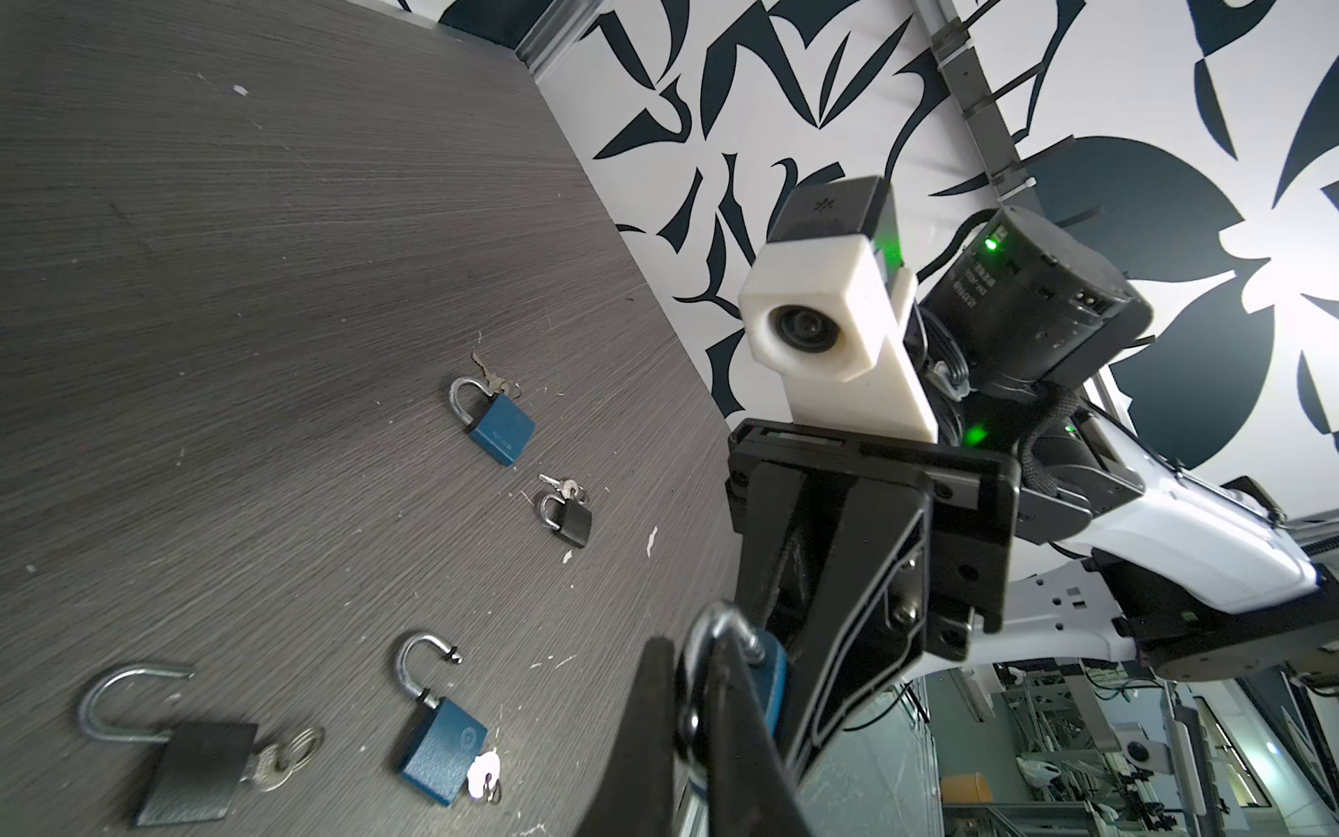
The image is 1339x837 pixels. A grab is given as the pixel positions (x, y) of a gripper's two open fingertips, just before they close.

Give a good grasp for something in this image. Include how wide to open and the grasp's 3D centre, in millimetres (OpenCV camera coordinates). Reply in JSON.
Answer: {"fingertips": [[455, 459], [522, 400]], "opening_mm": 85, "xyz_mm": [-156, 20, 376]}

